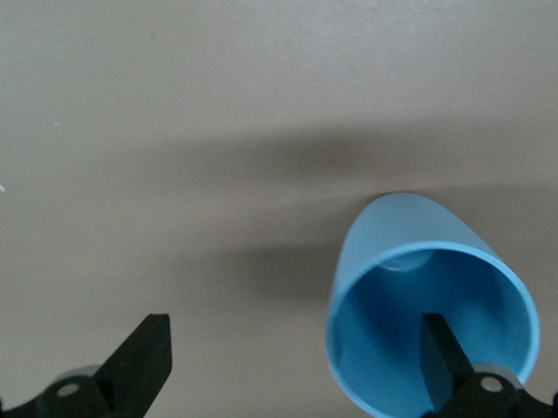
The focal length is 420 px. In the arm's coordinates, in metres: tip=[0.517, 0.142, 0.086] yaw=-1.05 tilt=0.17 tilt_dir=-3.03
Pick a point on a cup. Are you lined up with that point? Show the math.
Cup: at (391, 322)
Going straight down, the gripper lands at: (315, 232)
Offset right in the image ~ 0.042 m
Offset up in the image ~ -0.032 m
Image right, in the arm's axes = (cos(yaw), sin(yaw)) = (cos(-1.05), sin(-1.05)) = (0.498, -0.867)
Image up, in the arm's axes = (-sin(yaw), cos(yaw)) = (0.867, 0.498)
Move = offset right * image right + offset up * image up = 0.042 * (0.498, -0.867) + (-0.032) * (0.867, 0.498) = (-0.007, -0.052) m
Target = tip + move = (0.517, 0.142) + (-0.007, -0.052) = (0.510, 0.090) m
Length of the move = sqrt((-0.007)**2 + (-0.052)**2) = 0.052 m
Lined up (within 0.02 m)? 0.052 >= 0.02, so no
